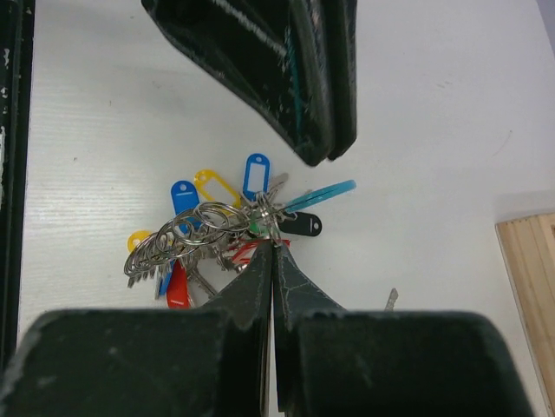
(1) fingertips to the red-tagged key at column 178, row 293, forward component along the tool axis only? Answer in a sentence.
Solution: In the gripper's forward direction, the gap from the tips to the red-tagged key at column 178, row 293 measures 0.03 m.
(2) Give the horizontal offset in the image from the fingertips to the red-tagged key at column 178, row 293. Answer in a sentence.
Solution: I need to move sideways to line up with the red-tagged key at column 178, row 293, and the move is 0.07 m left.
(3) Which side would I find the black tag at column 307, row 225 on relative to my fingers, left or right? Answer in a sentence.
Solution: Measured against the claw, the black tag at column 307, row 225 lies right.
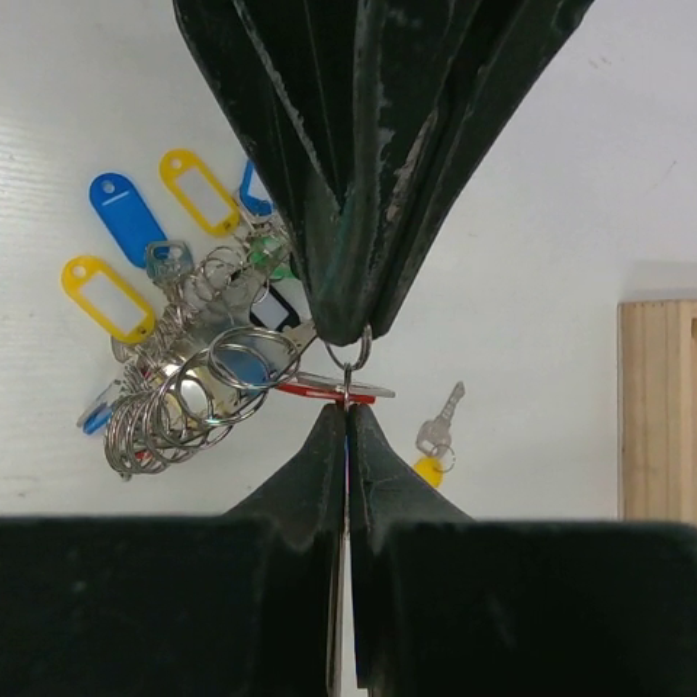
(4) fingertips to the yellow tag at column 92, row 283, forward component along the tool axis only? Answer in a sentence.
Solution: In the gripper's forward direction, the gap from the tips to the yellow tag at column 92, row 283 measures 0.11 m.
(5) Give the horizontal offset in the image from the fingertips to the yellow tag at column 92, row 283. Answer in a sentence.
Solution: I need to move sideways to line up with the yellow tag at column 92, row 283, and the move is 0.12 m left.
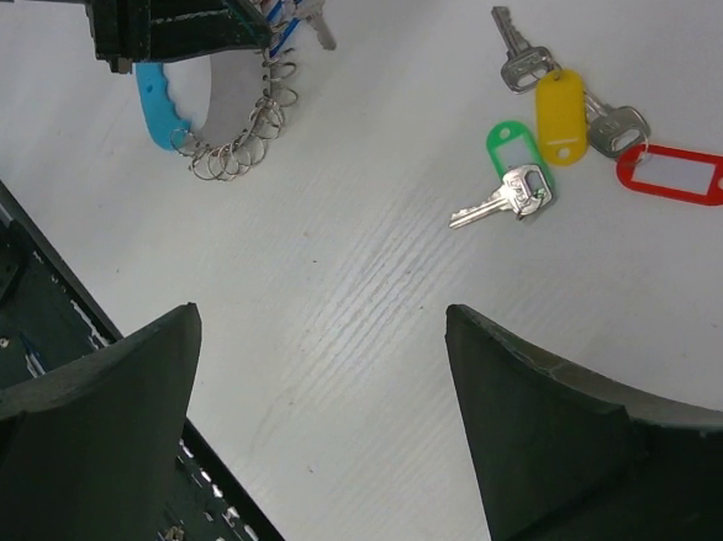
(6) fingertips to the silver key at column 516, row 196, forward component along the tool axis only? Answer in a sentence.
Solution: In the gripper's forward direction, the gap from the tips to the silver key at column 516, row 196 measures 0.10 m.
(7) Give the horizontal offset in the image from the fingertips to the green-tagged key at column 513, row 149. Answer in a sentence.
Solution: I need to move sideways to line up with the green-tagged key at column 513, row 149, and the move is 0.10 m right.
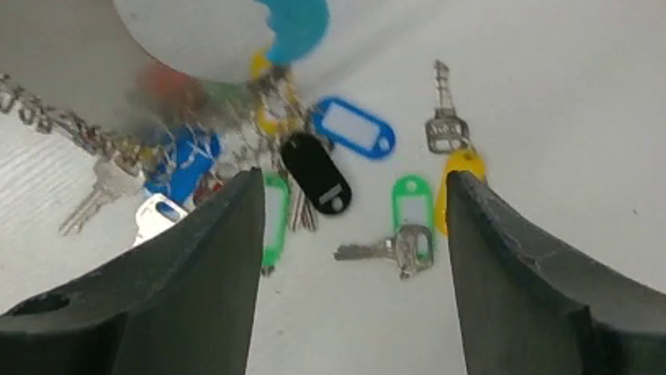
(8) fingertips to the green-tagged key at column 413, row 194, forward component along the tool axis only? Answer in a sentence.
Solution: In the gripper's forward direction, the gap from the tips to the green-tagged key at column 413, row 194 measures 0.10 m.
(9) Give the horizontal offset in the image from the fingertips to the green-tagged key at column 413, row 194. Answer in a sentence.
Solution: I need to move sideways to line up with the green-tagged key at column 413, row 194, and the move is 0.03 m right.
